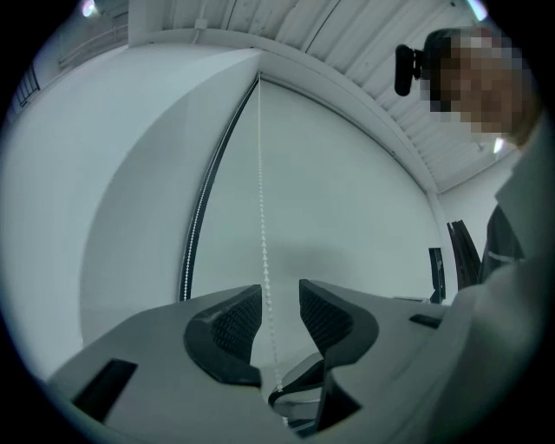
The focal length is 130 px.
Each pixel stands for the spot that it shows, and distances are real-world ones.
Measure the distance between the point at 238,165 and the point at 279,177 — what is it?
0.403 ft

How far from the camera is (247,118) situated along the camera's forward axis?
1.407 feet

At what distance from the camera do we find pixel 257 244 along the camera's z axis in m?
0.283

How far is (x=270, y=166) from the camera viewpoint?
1.224 ft

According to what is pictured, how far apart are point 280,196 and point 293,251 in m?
0.149

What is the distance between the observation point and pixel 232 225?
279mm

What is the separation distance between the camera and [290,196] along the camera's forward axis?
359mm

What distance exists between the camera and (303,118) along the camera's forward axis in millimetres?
583

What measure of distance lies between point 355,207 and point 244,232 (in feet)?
1.361

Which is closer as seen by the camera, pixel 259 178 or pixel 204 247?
pixel 204 247

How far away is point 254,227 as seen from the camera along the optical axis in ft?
0.963

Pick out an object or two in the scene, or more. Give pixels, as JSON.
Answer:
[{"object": "chain", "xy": [262, 217]}]

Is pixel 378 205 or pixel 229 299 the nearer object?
pixel 229 299

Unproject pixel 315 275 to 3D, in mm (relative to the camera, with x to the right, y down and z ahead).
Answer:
(92, 136, 303)

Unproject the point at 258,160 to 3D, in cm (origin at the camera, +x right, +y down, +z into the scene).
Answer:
(-5.7, -17.7, 36.7)

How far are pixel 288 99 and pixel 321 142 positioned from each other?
16.69 inches

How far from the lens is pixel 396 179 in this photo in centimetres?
84.4
